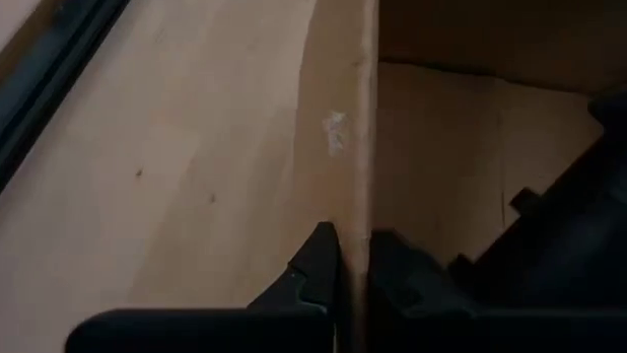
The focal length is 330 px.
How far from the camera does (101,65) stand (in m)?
0.315

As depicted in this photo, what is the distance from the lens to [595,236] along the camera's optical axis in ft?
0.387

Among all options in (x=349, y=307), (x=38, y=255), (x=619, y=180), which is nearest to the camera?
(x=349, y=307)

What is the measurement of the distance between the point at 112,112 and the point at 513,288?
13.26 inches

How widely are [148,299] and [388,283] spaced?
267mm

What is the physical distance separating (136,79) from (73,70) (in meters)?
0.054

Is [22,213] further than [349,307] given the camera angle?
Yes

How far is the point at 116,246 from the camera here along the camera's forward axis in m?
0.278

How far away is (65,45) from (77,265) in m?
0.204

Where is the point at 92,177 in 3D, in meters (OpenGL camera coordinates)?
(-0.194, 0.000, -0.286)

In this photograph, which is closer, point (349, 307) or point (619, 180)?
point (349, 307)

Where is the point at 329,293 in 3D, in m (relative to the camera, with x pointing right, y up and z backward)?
(0.003, -0.022, -0.062)

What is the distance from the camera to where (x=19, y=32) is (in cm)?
29.3

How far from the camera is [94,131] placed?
0.296 meters

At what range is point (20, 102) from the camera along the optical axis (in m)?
0.281

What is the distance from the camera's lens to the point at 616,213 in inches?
4.58

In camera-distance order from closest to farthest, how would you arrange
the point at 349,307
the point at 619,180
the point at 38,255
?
the point at 349,307 → the point at 619,180 → the point at 38,255

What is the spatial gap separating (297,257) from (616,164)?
125 millimetres

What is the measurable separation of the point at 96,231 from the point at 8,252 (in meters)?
0.061

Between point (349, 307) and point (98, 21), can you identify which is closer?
point (349, 307)

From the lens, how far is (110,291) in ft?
0.878

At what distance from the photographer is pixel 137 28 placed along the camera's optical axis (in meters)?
0.334

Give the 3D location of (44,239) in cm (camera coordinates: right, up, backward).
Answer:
(-22.0, -5.2, -26.5)
